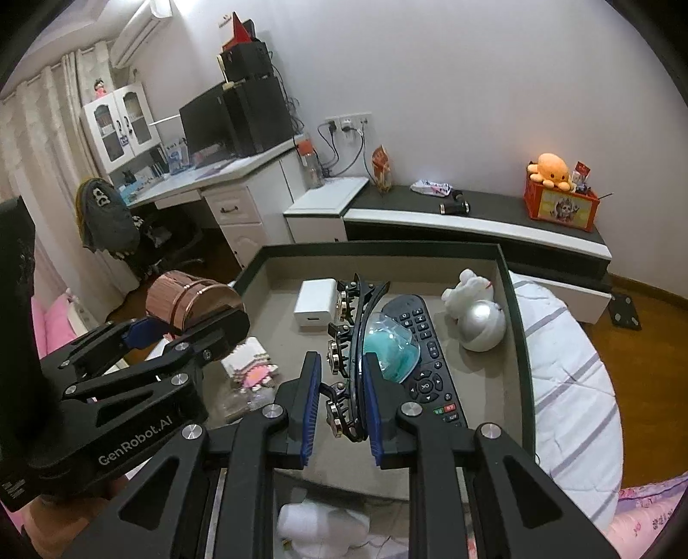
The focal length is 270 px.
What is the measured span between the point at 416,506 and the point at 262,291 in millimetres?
305

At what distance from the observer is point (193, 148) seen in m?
1.37

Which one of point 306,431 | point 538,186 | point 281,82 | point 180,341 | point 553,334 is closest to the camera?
point 306,431

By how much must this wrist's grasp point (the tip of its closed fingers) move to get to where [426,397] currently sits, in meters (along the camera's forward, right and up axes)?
(0.055, 0.065, -0.042)

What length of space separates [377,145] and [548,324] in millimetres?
1212

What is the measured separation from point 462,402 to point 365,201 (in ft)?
3.62

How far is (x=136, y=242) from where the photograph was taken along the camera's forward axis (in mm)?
1253

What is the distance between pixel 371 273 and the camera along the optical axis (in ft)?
0.98

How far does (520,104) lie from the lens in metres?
0.69

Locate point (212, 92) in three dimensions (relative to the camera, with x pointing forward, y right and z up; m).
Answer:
(1.026, -0.709, 1.129)

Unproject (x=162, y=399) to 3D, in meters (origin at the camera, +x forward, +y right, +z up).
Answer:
(0.068, -0.058, -0.034)

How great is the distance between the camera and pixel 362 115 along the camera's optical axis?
3.463ft

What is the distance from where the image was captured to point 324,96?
1045mm

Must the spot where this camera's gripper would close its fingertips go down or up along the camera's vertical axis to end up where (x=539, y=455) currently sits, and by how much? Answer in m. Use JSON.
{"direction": "down", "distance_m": 0.088}

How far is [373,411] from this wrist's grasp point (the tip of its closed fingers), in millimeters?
53

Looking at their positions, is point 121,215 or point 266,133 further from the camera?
point 121,215

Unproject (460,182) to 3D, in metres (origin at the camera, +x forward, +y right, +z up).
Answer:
(1.097, 0.583, 0.543)

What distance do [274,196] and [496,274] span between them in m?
1.09

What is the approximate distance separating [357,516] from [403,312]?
179 millimetres

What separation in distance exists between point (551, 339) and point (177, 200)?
156.3 cm

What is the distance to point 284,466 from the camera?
0.204 feet

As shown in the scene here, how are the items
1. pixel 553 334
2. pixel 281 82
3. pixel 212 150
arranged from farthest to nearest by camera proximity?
pixel 212 150
pixel 281 82
pixel 553 334

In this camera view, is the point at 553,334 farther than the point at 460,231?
No

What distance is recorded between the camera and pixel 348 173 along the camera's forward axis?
4.345 feet

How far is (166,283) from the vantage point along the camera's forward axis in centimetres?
13.1

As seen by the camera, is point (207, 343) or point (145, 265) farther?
point (145, 265)

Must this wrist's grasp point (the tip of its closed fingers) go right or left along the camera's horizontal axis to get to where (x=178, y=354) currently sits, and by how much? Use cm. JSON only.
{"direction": "left", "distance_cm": 7.0}
